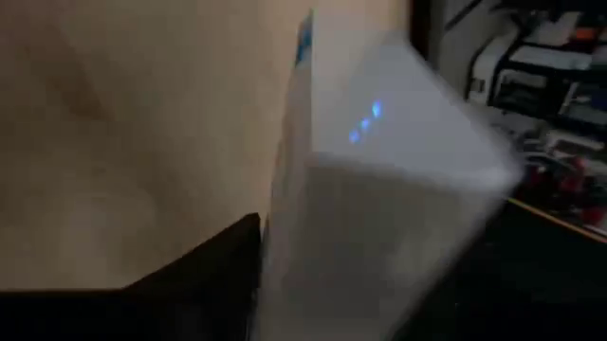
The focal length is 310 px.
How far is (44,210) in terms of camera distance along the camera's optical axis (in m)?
0.109

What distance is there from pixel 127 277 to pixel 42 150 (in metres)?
0.071

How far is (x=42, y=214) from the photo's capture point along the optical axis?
0.357 ft

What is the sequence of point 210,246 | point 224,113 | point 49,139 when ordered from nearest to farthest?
point 210,246 < point 49,139 < point 224,113

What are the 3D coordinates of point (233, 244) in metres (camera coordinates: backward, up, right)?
(-0.076, -0.018, -0.018)

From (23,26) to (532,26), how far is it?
4.060 m

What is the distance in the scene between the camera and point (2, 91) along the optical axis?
0.090 meters

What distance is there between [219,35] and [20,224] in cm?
10.1

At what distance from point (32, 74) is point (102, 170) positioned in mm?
39

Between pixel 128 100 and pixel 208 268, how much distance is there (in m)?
0.082

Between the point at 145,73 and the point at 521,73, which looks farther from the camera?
the point at 521,73

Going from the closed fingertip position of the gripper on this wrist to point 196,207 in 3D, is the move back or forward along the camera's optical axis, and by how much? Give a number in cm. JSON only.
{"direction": "forward", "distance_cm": 4.8}

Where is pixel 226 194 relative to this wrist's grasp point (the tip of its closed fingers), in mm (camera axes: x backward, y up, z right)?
(-58, 6, -53)

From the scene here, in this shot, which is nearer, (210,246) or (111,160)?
(210,246)

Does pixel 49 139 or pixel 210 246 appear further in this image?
pixel 49 139

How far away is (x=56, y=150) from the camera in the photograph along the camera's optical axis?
0.341ft

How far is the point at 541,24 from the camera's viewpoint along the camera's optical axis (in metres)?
3.026

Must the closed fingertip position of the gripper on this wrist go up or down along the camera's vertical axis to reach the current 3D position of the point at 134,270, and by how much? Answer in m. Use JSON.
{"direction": "down", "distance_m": 0.028}

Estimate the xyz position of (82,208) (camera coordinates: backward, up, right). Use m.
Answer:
(-0.117, -0.014, -0.086)

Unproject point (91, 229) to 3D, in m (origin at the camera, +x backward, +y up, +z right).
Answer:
(-0.123, -0.023, -0.086)

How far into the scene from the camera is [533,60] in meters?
2.846

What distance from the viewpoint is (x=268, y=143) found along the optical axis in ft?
0.577

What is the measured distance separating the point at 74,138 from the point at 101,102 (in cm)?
1.5

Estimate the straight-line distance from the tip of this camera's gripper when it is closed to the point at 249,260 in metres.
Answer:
0.037

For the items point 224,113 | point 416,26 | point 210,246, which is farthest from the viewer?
point 416,26

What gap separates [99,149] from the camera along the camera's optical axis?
113mm

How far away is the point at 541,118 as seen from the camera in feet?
9.823
